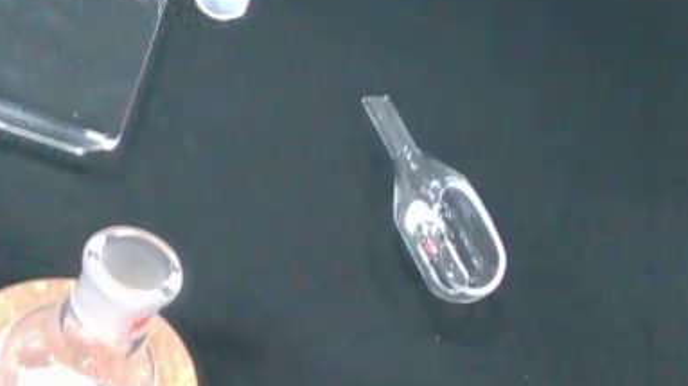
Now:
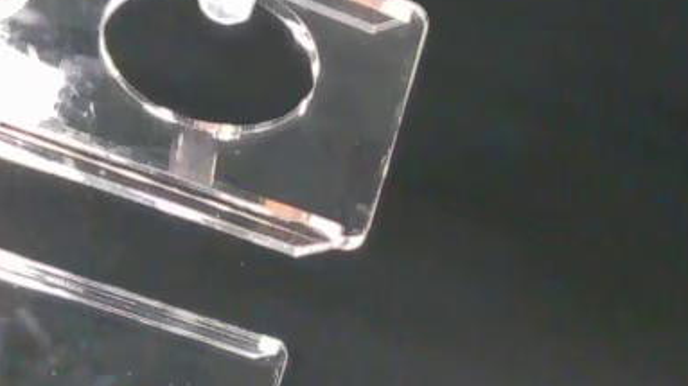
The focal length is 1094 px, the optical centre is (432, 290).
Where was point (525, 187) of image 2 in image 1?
out of view
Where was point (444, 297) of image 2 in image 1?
out of view
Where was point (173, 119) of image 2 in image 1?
out of view
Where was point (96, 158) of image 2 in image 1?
out of view
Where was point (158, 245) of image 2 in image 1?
out of view
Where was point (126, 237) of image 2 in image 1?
out of view
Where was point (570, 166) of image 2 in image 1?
out of view
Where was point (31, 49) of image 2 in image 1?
out of view
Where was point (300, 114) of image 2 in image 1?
out of view
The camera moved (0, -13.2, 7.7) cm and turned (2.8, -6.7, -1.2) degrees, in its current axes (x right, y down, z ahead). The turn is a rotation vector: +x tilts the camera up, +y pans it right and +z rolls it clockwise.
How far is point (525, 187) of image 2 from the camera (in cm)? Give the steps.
In image 1: out of view, so can't triangulate
Depth by eye ≈ 50.3 cm
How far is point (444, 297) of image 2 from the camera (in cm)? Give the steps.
In image 1: out of view, so can't triangulate
Depth by eye ≈ 45.5 cm
